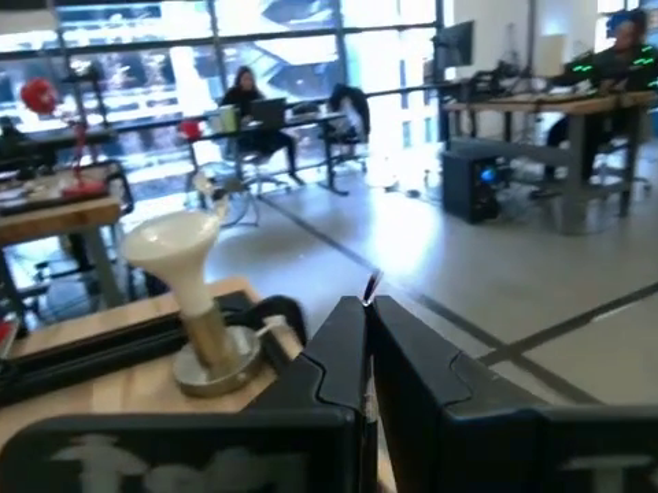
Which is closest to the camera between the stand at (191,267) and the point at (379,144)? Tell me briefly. The stand at (191,267).
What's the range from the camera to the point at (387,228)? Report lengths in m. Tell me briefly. Roughly 3.4 m.
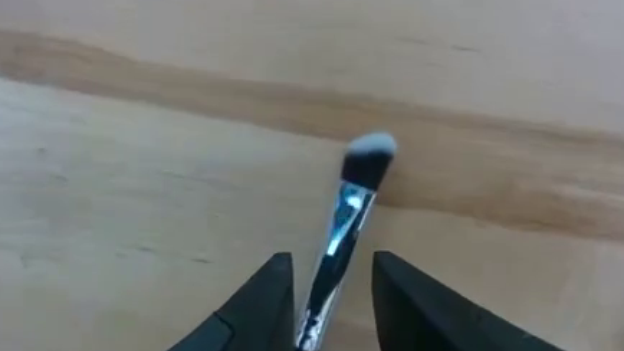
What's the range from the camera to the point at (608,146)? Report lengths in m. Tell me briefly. Roughly 0.1 m.
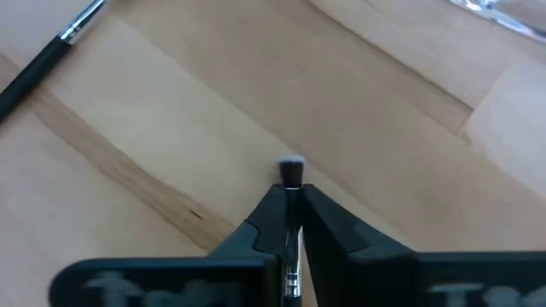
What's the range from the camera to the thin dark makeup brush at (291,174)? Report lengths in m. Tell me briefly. Roughly 0.1 m.
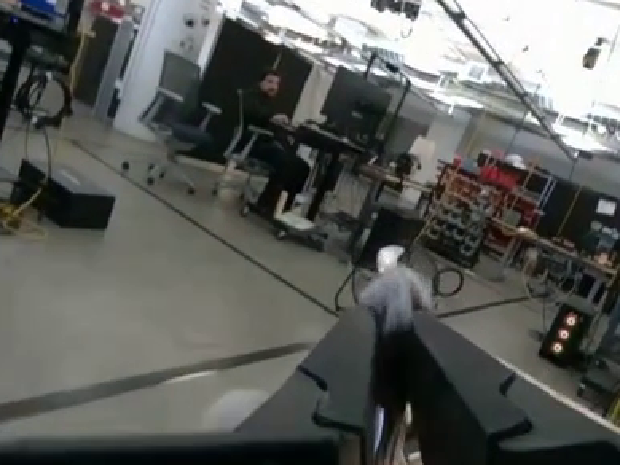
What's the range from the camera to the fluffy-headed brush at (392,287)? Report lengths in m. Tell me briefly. Roughly 0.1 m.
